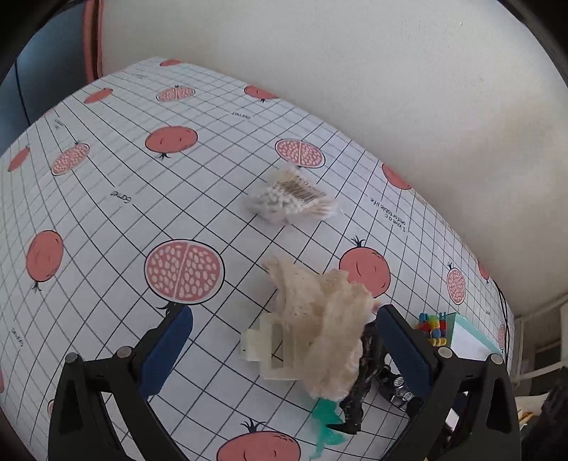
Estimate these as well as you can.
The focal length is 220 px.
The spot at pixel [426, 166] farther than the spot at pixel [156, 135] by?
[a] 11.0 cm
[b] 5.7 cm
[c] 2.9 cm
[a] 11.0 cm

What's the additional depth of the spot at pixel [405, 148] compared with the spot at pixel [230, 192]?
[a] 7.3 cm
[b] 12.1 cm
[b] 12.1 cm

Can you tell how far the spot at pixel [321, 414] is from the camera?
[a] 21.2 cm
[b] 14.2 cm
[b] 14.2 cm

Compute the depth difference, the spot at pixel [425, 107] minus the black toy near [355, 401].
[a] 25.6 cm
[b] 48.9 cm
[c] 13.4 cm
[c] 13.4 cm

